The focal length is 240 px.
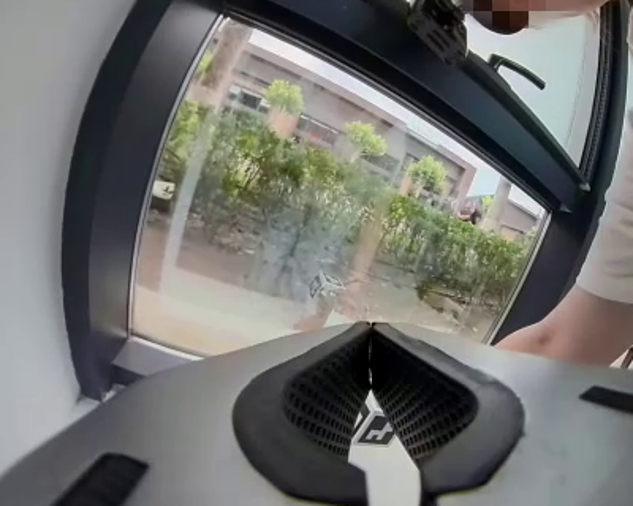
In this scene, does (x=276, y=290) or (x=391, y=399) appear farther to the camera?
(x=276, y=290)

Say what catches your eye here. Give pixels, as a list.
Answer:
- window glass (318,220)

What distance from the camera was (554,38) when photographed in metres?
0.249

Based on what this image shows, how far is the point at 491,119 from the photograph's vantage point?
27.6cm

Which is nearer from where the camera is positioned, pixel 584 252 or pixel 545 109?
pixel 545 109

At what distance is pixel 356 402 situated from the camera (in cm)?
10.7

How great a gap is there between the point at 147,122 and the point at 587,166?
89.5 cm

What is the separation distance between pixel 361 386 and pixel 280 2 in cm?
36.7

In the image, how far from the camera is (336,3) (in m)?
0.194

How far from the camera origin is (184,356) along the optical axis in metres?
0.442

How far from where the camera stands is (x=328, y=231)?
0.430m

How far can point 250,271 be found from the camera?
0.442 meters

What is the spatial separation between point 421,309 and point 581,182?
516 millimetres

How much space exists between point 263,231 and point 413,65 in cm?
34.9

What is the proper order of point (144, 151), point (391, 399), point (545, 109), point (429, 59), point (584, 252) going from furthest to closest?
point (584, 252) → point (545, 109) → point (144, 151) → point (429, 59) → point (391, 399)

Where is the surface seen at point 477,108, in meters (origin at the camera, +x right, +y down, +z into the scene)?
(0.242, -0.217, 0.267)

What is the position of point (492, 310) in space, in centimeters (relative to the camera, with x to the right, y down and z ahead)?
(50.2, 19.4, 59.1)

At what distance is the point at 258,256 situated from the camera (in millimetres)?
433
